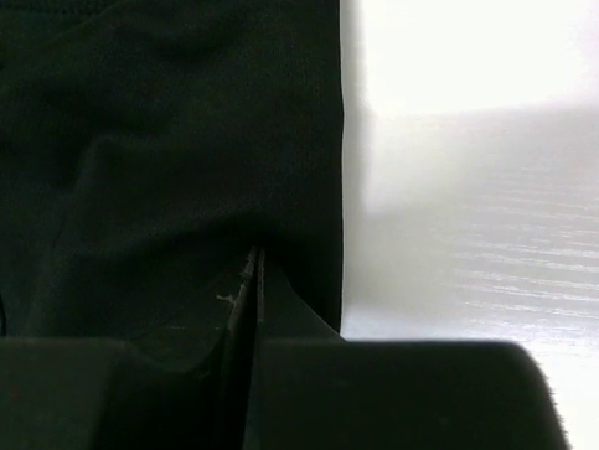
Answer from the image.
Which is nearer to the camera, would you say: the point at (579,127) or the point at (47,212)?
Answer:
the point at (579,127)
Camera-wise, the point at (60,185) or the point at (238,103), which is closer?
Answer:
the point at (238,103)
distance the point at (373,60) and the point at (287,260)
Round it.
Answer:
6 centimeters
Tell me the distance between the point at (60,185) and the point at (47,212). Round it.
Answer:
1 centimeter
